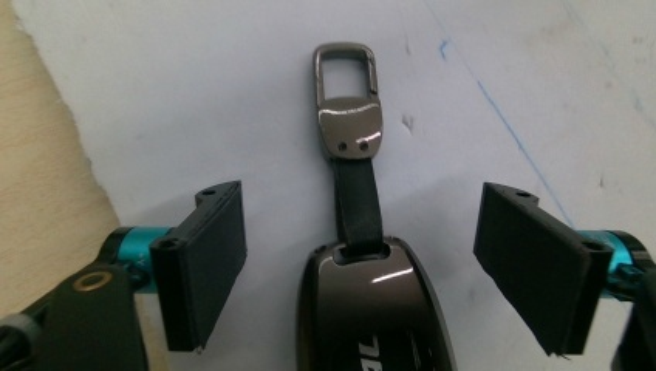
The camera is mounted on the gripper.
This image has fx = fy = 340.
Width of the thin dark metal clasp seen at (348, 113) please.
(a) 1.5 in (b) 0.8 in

b

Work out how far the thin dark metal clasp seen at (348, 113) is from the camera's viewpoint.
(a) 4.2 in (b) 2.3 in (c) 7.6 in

a

